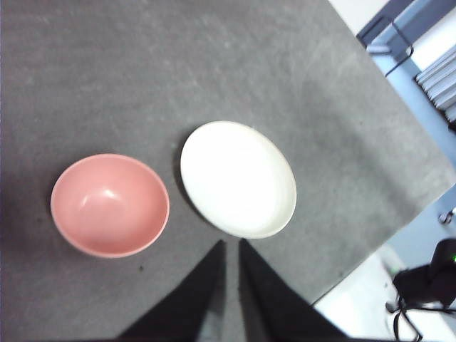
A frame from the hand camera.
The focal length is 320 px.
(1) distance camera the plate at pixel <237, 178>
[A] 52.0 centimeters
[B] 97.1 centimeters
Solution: [A]
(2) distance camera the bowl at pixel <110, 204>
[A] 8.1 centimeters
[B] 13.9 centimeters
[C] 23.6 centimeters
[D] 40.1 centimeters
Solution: [D]
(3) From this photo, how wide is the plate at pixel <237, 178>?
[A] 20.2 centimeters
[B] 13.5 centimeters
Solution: [A]
